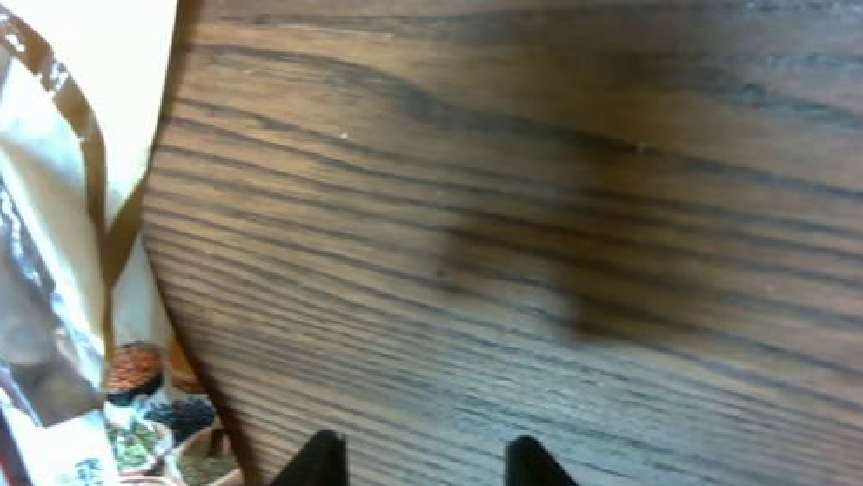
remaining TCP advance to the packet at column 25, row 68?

Approximately 0.043 meters.

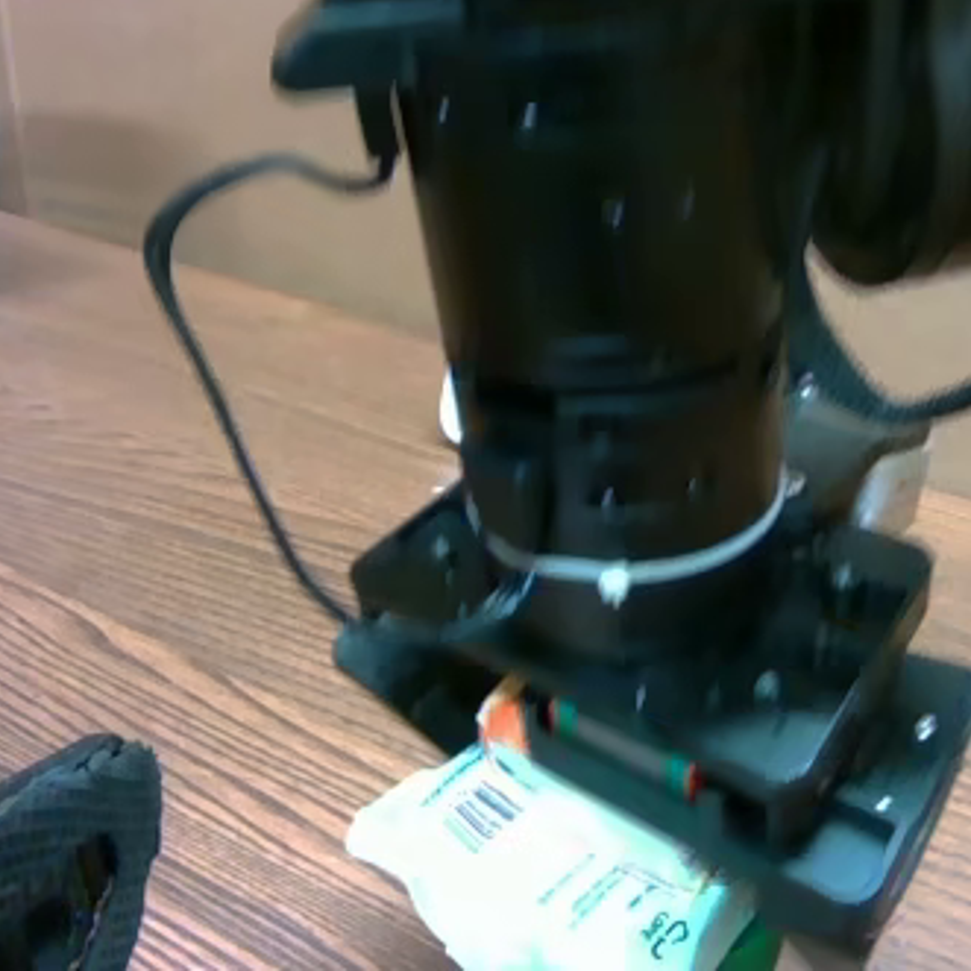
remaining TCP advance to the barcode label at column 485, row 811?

Approximately 0.075 meters.

